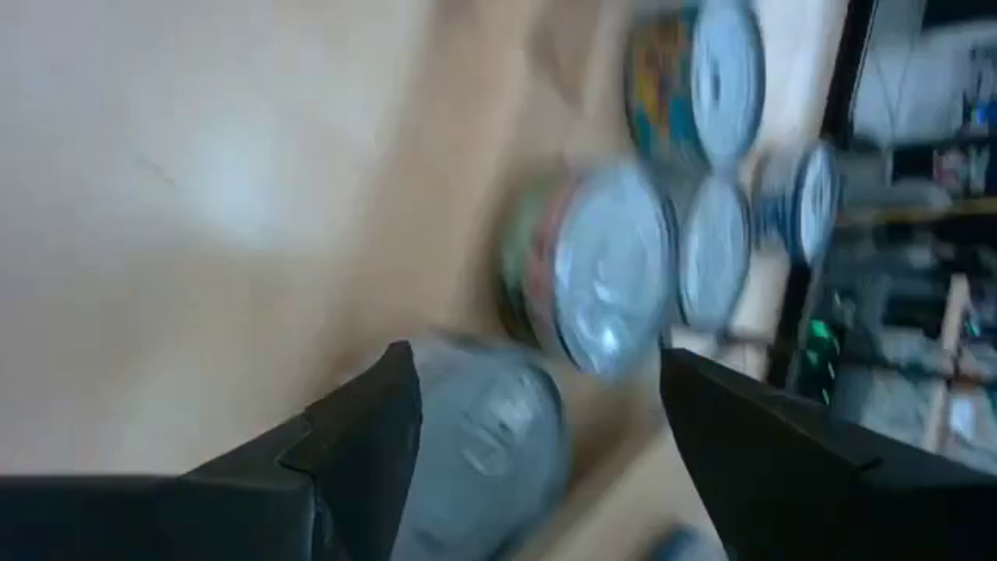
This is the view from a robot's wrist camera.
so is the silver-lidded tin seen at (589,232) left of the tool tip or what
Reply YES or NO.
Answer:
NO
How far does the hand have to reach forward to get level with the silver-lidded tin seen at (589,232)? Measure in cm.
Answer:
7.8
